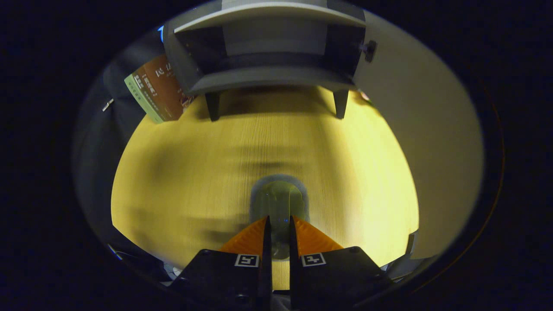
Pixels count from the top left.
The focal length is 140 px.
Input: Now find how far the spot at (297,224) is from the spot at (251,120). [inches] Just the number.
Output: 10.5
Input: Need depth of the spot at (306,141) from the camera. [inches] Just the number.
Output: 10.6
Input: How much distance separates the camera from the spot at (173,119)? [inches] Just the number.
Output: 12.8
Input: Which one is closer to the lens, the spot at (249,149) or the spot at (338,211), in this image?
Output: spot at (338,211)
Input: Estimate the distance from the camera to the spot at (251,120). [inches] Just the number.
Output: 12.1
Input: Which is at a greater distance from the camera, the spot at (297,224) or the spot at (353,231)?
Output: spot at (353,231)
